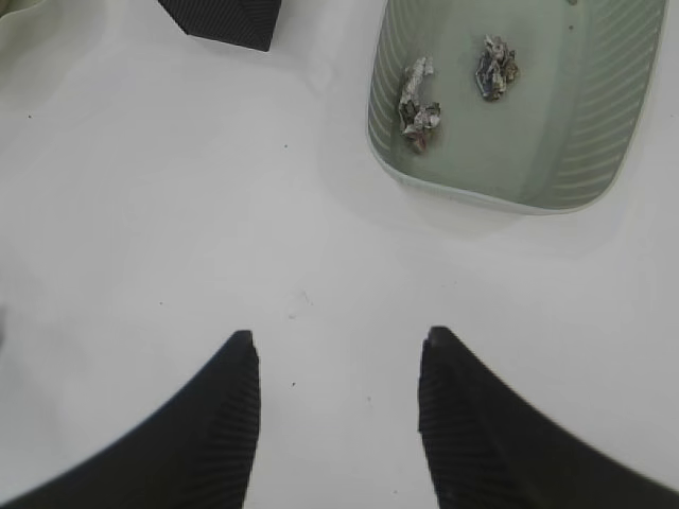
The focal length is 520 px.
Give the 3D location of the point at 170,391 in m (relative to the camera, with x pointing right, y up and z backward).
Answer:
(-0.131, -0.120, -0.399)

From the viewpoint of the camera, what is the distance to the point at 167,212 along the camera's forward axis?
0.413 meters

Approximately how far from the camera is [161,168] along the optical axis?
16.40 inches

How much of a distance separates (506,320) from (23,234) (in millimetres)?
383

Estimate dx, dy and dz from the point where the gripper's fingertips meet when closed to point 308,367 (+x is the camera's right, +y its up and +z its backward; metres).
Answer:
(-0.024, -0.074, -0.270)

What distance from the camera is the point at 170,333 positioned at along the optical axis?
0.403m

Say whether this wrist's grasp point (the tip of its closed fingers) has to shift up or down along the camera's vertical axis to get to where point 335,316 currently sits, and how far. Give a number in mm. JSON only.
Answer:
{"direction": "down", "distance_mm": 36}

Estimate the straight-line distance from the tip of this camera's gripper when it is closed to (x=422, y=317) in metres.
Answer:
0.274

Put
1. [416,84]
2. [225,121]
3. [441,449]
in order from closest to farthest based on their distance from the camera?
[441,449] → [416,84] → [225,121]

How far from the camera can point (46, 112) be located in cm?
43.1

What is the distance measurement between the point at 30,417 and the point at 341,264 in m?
0.271

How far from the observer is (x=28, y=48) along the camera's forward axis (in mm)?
437

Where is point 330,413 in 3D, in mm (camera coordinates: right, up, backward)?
(-8, -132, -386)

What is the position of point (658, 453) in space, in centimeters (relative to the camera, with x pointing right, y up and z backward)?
(21.9, -15.1, -36.2)

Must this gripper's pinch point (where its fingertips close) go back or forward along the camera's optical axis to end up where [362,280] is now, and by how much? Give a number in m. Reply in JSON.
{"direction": "forward", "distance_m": 0.271}

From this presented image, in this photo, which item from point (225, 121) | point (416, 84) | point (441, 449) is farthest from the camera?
point (225, 121)

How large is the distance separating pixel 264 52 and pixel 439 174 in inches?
6.72

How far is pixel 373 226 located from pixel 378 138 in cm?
8.4

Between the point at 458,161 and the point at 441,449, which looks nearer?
the point at 441,449

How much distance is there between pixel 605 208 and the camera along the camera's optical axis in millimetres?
380

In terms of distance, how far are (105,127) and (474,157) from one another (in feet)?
0.965

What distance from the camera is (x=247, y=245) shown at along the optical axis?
1.325ft

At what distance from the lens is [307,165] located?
40.5 cm

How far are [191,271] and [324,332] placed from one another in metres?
0.114

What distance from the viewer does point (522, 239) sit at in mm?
384

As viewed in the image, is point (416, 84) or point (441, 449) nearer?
point (441, 449)
